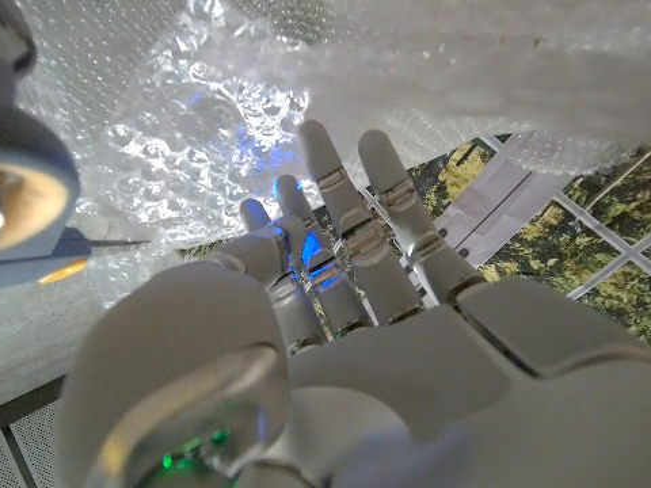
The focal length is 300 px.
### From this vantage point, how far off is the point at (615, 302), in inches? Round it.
The point at (615, 302) sits about 17 in away.

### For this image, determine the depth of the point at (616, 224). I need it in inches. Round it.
The camera is 17 in from the point at (616, 224).

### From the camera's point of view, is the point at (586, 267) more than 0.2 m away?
Yep

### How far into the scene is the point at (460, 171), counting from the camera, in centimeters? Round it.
Maybe 52 cm.

